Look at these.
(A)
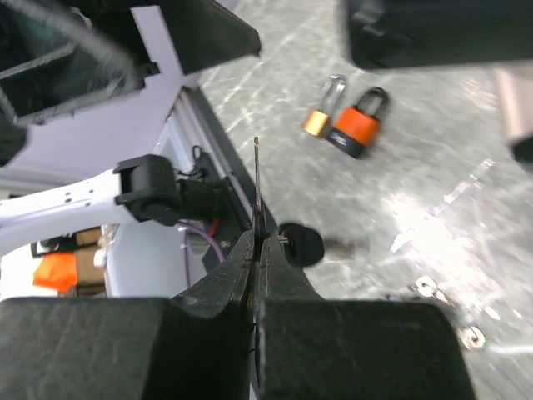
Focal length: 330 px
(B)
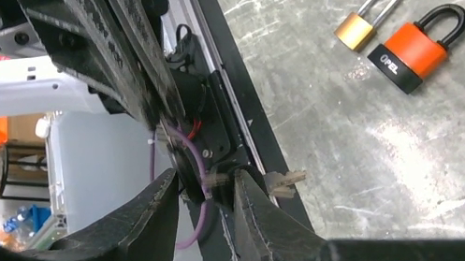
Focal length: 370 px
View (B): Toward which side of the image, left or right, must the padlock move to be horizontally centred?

left

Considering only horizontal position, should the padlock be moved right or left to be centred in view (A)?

left

